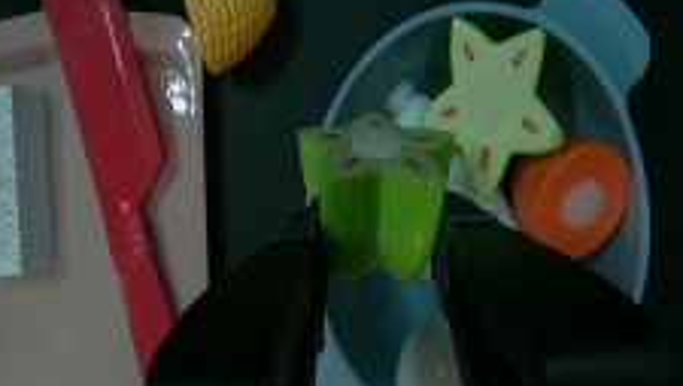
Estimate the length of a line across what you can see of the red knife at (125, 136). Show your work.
Real size ≈ 3.5 cm
Opposite edges: (87, 147), (154, 128)
Size in pixels = √((154 - 87)² + (147 - 128)²) = 70 px
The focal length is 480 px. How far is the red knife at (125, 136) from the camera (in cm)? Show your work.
Distance from the camera = focal length · real size / size in pixels = 480 · 3.5 / 70 = 24.0 cm
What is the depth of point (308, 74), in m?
0.223
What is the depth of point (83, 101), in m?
0.230
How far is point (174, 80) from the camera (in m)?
0.232
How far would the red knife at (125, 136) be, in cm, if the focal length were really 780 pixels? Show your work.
Distance from the camera = focal length · real size / size in pixels = 780 · 3.5 / 70 = 39.0 cm
